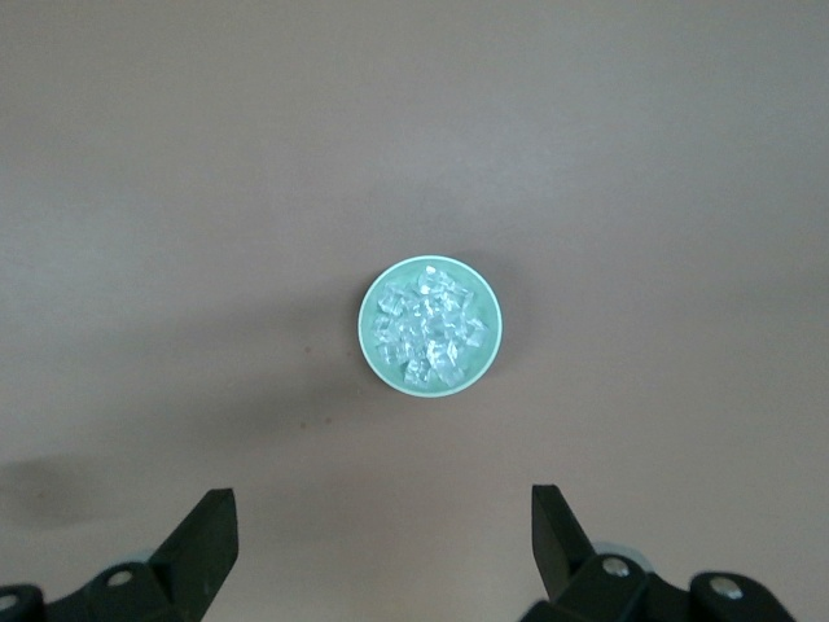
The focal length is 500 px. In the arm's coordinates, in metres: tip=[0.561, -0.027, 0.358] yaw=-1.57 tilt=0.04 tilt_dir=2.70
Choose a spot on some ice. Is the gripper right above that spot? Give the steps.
Ice: at (428, 329)
Where the gripper would land: (408, 324)
Offset right in the picture ≈ 0.019 m
Offset up in the picture ≈ -0.005 m
Picture right, in the arm's axes = (cos(yaw), sin(yaw)) = (cos(-1.57), sin(-1.57)) = (0.001, -1.000)
Picture up, in the arm's axes = (-sin(yaw), cos(yaw)) = (1.000, 0.001)
Move = offset right * picture right + offset up * picture up = 0.019 * (0.001, -1.000) + (-0.005) * (1.000, 0.001) = (-0.005, -0.019) m
New position = tip + move = (0.561, -0.027) + (-0.005, -0.019) = (0.556, -0.046) m
Length of the move = sqrt((-0.005)^2 + (-0.019)^2) = 0.01965 m
Lined up (within 0.02 m)? 0.01965 < 0.02, so yes
